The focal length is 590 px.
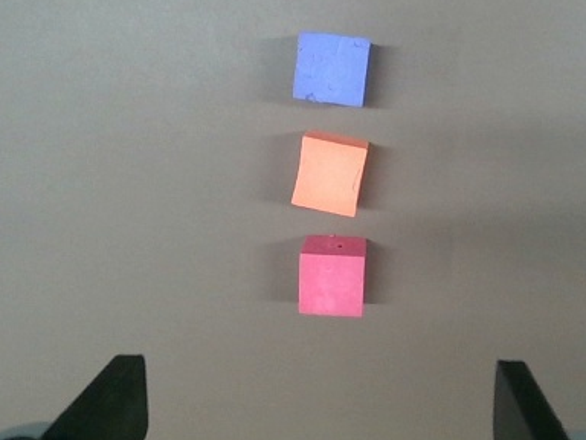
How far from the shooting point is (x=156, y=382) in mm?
668

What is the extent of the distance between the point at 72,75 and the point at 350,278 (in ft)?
1.101

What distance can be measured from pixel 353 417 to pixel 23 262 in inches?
15.06

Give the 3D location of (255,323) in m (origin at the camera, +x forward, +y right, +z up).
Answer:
(0.636, -0.037, -0.106)

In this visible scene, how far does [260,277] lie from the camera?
62.2 centimetres

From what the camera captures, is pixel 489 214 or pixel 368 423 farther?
pixel 368 423

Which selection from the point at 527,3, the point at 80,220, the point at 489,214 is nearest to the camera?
the point at 527,3

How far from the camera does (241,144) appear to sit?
590 millimetres

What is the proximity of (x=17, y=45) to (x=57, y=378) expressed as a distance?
0.351 meters

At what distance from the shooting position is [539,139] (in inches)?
21.59

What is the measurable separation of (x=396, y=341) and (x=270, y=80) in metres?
0.296

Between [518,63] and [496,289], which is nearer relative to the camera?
[518,63]

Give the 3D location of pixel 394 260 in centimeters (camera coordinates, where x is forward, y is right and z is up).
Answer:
(59.9, 10.4, -4.0)

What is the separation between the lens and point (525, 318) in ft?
1.951

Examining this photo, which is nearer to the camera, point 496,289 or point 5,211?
point 496,289

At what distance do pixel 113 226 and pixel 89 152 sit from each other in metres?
0.079

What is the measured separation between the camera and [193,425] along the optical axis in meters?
0.675

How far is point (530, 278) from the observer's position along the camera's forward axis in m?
0.584

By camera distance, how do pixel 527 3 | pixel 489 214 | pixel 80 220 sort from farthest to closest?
pixel 80 220 → pixel 489 214 → pixel 527 3

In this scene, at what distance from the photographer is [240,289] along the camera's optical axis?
2.062ft

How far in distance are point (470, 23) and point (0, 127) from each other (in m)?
0.475

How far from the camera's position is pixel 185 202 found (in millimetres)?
613

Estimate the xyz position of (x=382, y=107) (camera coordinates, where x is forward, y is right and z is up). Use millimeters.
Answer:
(562, 87, 109)
